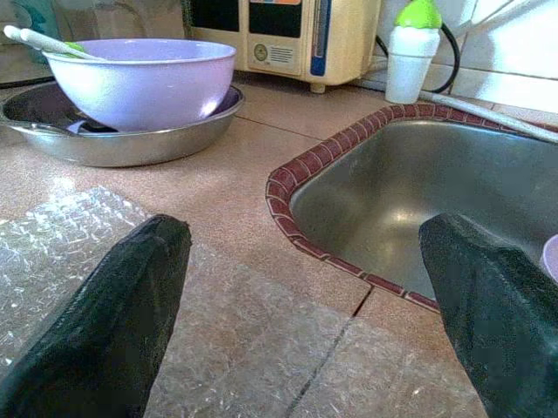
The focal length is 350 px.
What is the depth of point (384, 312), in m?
0.146
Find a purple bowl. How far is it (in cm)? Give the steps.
Position in the image: (155, 84)
Edge pixels: (60, 85), (228, 85)
Apparent size = 228 − 60 = 168 px
Physical size ≈ 12.3 cm
Distance = focal length × physical size ÷ apparent size = 350 × 12.3 ÷ 168 = 25.6 cm
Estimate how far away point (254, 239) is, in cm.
18.5
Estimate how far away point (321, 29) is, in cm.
37.9
